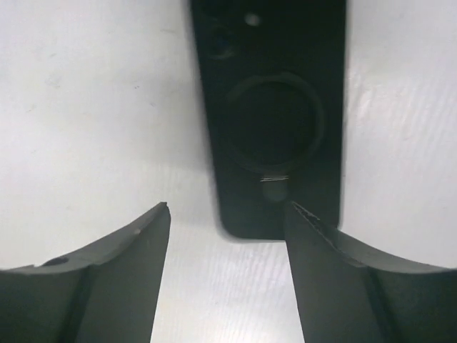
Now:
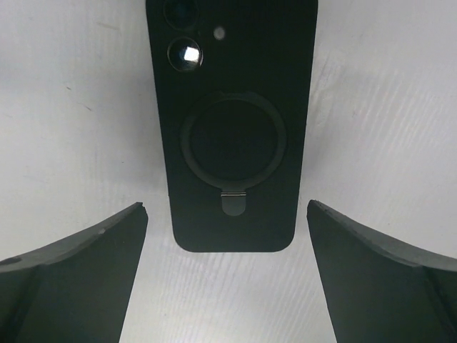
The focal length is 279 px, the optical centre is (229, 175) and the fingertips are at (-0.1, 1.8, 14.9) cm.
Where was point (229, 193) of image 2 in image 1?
[271, 177]
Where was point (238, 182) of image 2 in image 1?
[279, 166]
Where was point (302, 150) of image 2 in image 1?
[342, 129]
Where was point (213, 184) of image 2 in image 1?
[254, 169]
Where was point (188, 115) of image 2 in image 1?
[227, 101]
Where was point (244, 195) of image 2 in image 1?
[286, 179]
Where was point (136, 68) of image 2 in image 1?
[191, 66]
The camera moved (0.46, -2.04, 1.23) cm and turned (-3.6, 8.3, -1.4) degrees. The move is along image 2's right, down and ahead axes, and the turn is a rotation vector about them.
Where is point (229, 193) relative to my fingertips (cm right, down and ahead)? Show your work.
In image 1: (271, 177)
Lens distortion: small
With the camera's turn undone = (271, 177) rotated by (3.6, -8.3, 1.4) degrees = (230, 160)
Shift in y = 160 - 193 = -33 px
Pixels from centre = 160 - 175 = -15 px
Depth = (focal length * move down - pixels from centre * move ahead) / shift = (279 * (-2.04) - (-15) * 1.23) / (-33) = (-569.16 - (-18.45)) / (-33) = -550.71 / (-33) = 16.7 cm
Right of the camera = (x - centre x) * depth / focal length = (229 - 229) * 16.7 / 279 = 0.0 cm
Down from the camera = (y - centre y) * depth / focal length = (193 - 175) * 16.7 / 279 = 1.1 cm
Offset = (right, down, depth) - fingertips = (0.0, 1.1, 16.7) - (-0.1, 1.8, 14.9) = (0.1, -0.7, 1.8) cm
Between the fingers? no
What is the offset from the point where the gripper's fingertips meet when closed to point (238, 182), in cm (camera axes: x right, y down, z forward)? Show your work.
In image 1: (279, 166)
Lens distortion: small
With the camera's turn undone = (279, 166) rotated by (3.6, -8.3, 1.4) degrees = (239, 149)
Shift in y = 149 - 182 = -33 px
Pixels from centre = 149 - 175 = -26 px
Depth = (focal length * move down - pixels from centre * move ahead) / shift = (279 * (-2.04) - (-26) * 1.23) / (-33) = (-569.16 - (-31.98)) / (-33) = -537.18 / (-33) = 16.3 cm
Right of the camera = (x - centre x) * depth / focal length = (238 - 229) * 16.3 / 279 = 0.5 cm
Down from the camera = (y - centre y) * depth / focal length = (182 - 175) * 16.3 / 279 = 0.4 cm
Offset = (right, down, depth) - fingertips = (0.5, 0.4, 16.3) - (-0.1, 1.8, 14.9) = (0.6, -1.4, 1.4) cm
Between the fingers? no
